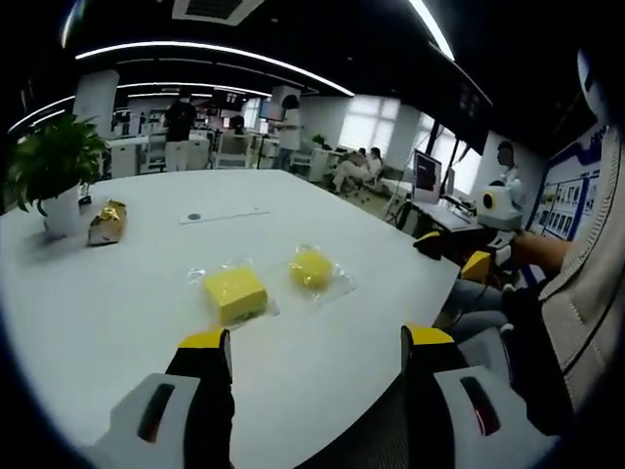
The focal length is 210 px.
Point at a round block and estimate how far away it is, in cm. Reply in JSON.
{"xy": [312, 267], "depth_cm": 39.9}
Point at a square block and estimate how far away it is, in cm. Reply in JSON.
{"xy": [233, 291], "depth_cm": 28.4}
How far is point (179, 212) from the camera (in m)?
0.523
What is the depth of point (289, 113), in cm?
299.4
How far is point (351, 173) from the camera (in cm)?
383.5
